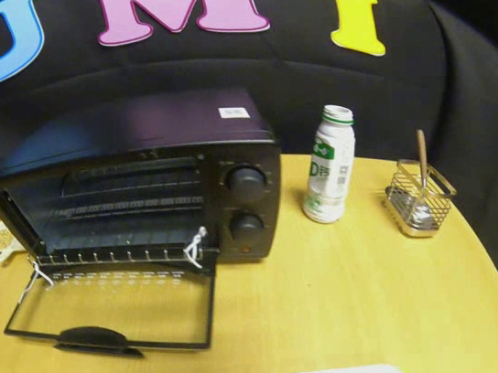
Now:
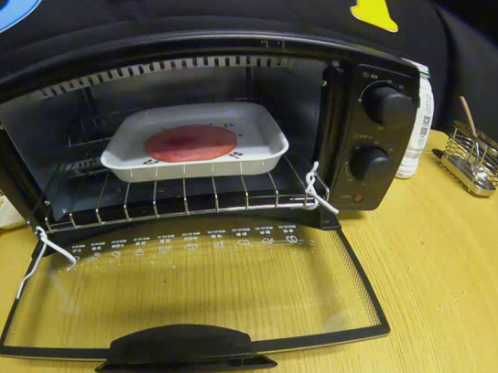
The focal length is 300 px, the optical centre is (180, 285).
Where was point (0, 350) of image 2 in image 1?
[4, 333]
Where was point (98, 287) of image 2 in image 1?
[68, 302]
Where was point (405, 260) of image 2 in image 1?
[287, 297]
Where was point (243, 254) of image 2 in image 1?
[158, 288]
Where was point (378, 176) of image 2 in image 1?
[249, 237]
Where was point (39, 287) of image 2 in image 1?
[34, 297]
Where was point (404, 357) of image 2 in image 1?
[254, 371]
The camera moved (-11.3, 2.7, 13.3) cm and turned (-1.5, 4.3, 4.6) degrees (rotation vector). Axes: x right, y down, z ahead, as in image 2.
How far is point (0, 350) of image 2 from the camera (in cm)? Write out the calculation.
Match in image 1: (4, 333)
Lens distortion: too large to triangulate
Estimated depth ≈ 22.5 cm
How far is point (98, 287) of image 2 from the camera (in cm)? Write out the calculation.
Match in image 1: (68, 302)
Lens distortion: too large to triangulate
Estimated depth ≈ 25.7 cm
